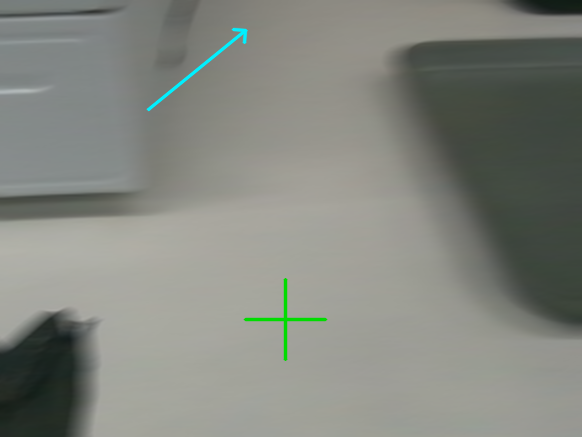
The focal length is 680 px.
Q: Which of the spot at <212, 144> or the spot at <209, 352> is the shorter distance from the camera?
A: The spot at <209, 352> is closer to the camera.
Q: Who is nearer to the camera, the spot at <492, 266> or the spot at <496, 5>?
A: It's the spot at <492, 266>.
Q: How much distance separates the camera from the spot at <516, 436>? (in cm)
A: Estimated at 21.5 cm.
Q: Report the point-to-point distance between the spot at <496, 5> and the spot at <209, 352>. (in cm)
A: I'd say 47.7 cm.
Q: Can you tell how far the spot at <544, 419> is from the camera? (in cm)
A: The depth is 21.9 cm.
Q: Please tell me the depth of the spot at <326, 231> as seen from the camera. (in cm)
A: It's 30.6 cm away.
